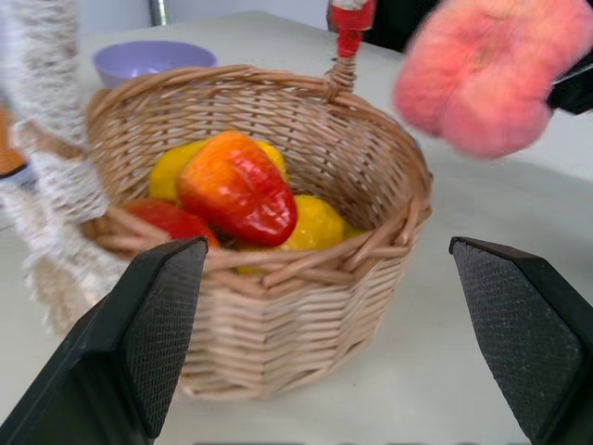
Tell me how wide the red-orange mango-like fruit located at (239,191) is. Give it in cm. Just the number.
7
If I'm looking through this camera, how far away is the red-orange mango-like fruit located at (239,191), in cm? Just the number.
19
